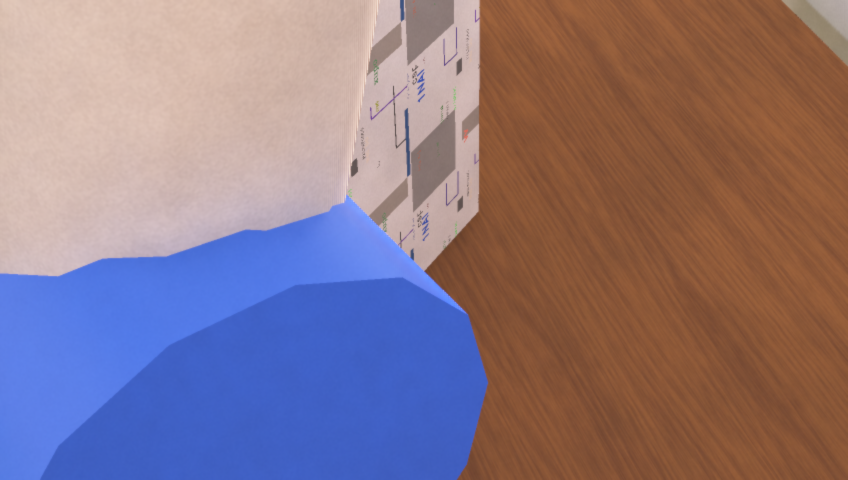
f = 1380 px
Q: Give me the range from the camera to point (239, 397).
Options: 8.7 cm | 14.3 cm | 23.5 cm | 38.6 cm
A: 23.5 cm
Q: Give me the range from the camera to point (754, 190).
Options: 30.1 cm | 58.0 cm | 15.6 cm
A: 58.0 cm
Q: Give me the range from the camera to point (170, 172).
Options: 38.8 cm | 22.3 cm
A: 22.3 cm
Q: Give me the range from the camera to point (797, 426).
Options: 13.6 cm | 48.7 cm | 25.7 cm | 92.4 cm
A: 48.7 cm
